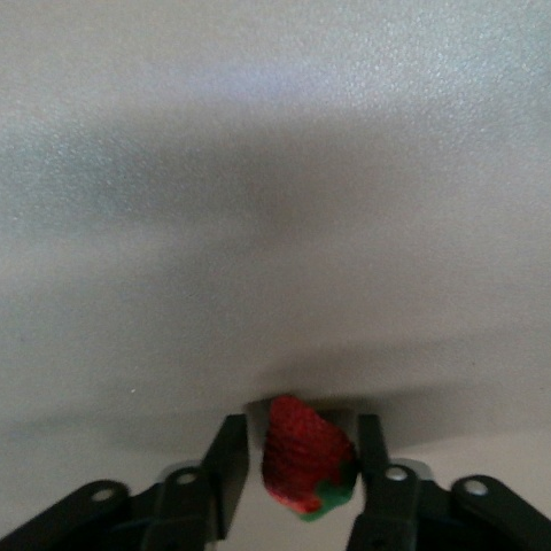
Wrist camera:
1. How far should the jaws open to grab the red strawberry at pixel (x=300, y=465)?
About 0.033 m, judging by the image.
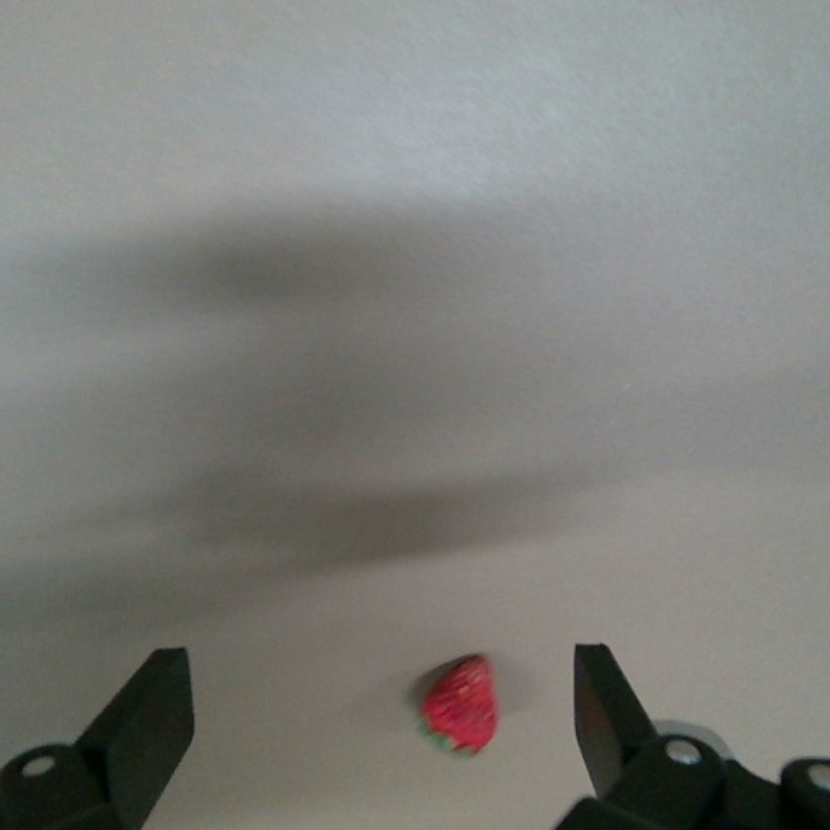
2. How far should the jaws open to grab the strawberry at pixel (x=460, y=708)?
About 0.031 m, judging by the image.
